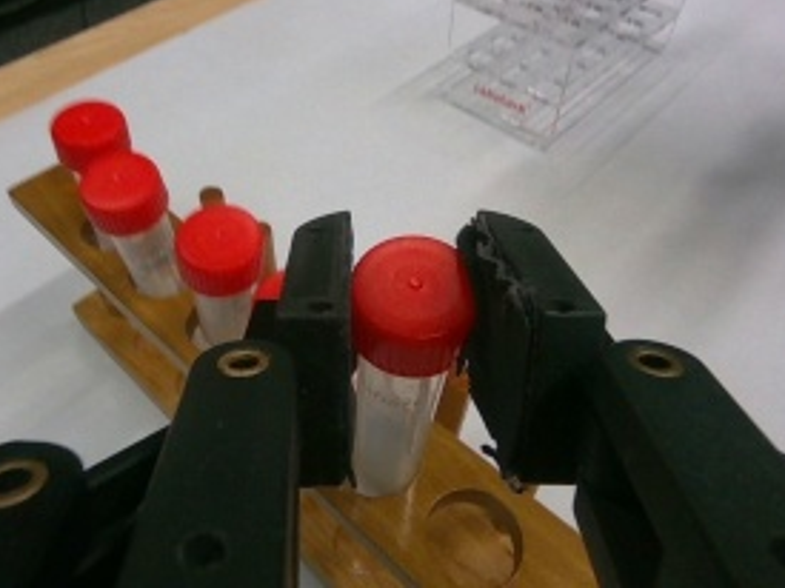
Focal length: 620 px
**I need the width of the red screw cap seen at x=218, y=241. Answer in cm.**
1.9

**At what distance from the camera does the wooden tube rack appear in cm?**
14.6

